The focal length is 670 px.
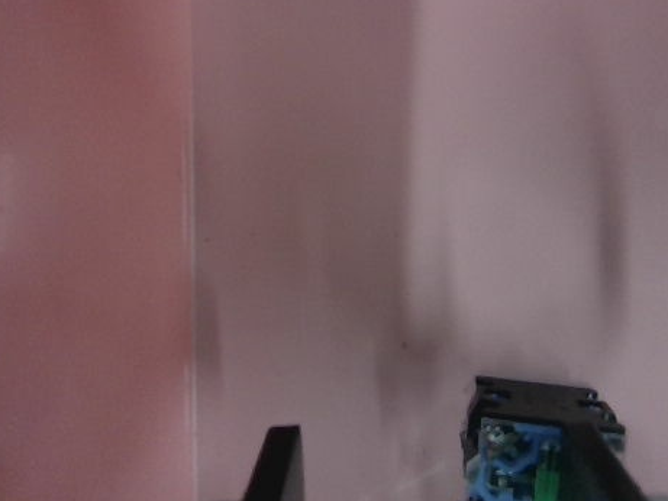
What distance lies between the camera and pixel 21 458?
138mm

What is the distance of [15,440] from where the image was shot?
136mm

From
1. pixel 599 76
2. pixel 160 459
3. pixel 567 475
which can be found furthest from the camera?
pixel 160 459

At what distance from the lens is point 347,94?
17.6 centimetres

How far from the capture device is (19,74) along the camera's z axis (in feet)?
0.42

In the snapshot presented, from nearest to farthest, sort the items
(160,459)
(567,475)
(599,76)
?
1. (567,475)
2. (599,76)
3. (160,459)

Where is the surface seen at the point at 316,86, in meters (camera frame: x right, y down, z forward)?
(-0.005, -0.043, 0.177)

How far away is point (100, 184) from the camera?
156 mm

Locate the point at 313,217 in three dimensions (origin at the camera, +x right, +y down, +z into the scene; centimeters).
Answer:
(-0.5, -0.9, 18.2)

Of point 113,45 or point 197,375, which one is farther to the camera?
point 197,375

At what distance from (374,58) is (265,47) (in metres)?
0.03

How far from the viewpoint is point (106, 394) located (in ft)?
0.54

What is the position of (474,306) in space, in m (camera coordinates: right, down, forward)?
(0.038, 0.015, 0.180)

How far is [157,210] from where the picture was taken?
0.18 metres

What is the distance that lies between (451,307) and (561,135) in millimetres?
54

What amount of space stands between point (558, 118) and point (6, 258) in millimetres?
130

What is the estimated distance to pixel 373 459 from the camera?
0.19 meters

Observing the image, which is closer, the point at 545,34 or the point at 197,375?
the point at 545,34

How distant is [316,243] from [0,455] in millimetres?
87

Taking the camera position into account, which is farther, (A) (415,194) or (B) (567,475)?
(A) (415,194)

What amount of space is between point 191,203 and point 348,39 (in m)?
0.06

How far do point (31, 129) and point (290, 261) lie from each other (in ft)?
0.25

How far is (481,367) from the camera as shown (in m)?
0.18
